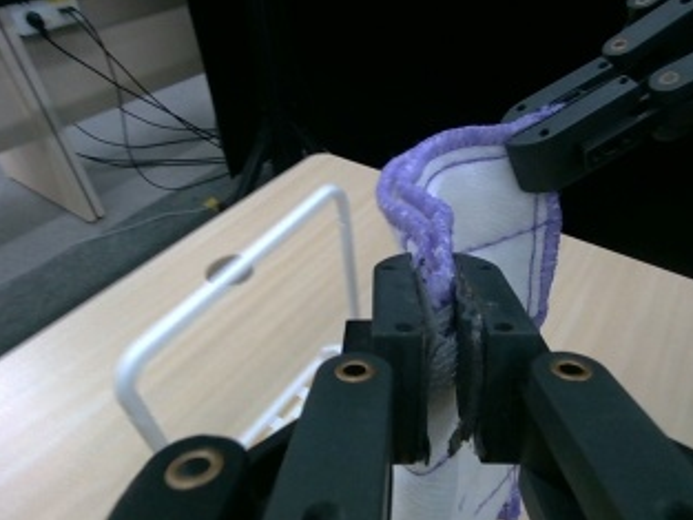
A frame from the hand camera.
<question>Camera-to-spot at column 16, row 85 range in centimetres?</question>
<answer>134.2</answer>
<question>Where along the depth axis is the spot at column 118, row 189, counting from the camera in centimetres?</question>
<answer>179.9</answer>
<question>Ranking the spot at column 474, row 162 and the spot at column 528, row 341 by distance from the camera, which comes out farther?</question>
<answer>spot at column 474, row 162</answer>
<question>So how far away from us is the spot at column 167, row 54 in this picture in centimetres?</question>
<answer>164.3</answer>
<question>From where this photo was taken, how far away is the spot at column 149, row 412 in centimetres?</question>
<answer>38.7</answer>
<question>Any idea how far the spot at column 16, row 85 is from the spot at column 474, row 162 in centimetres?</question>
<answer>155.4</answer>
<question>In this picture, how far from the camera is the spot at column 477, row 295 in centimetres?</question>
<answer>8.2</answer>
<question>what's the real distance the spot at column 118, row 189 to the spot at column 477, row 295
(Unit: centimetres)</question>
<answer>192.4</answer>
